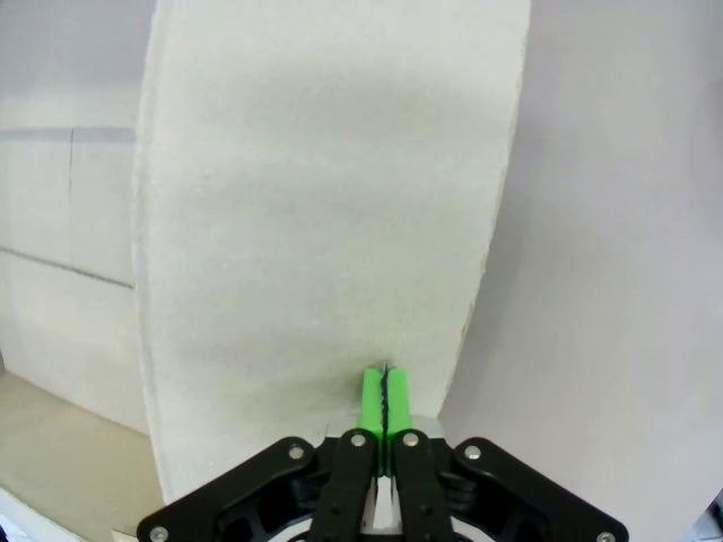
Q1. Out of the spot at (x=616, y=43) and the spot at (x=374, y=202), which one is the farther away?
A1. spot at (x=616, y=43)

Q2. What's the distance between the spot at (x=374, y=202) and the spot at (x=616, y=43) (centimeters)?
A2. 17.2

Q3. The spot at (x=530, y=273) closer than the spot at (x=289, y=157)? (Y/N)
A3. N

